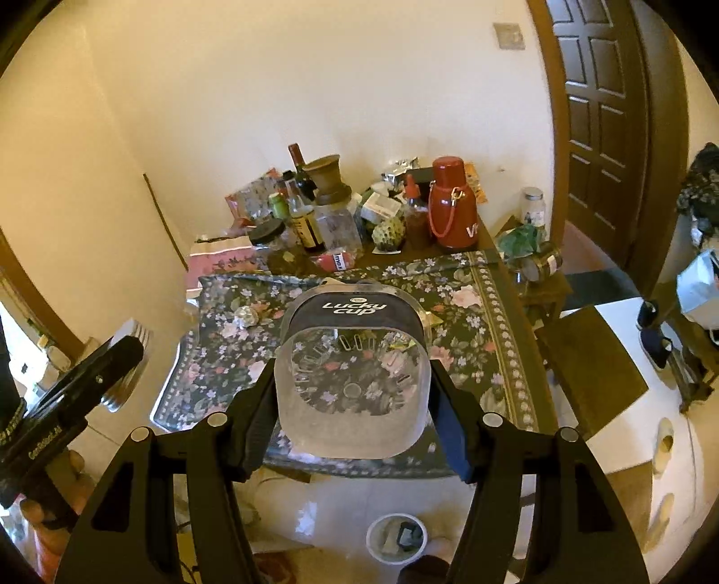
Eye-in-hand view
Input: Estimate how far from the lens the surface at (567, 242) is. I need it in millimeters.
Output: 1407 mm
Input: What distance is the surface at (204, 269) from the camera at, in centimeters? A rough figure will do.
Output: 72 cm
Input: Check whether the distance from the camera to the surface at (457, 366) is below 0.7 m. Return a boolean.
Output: True
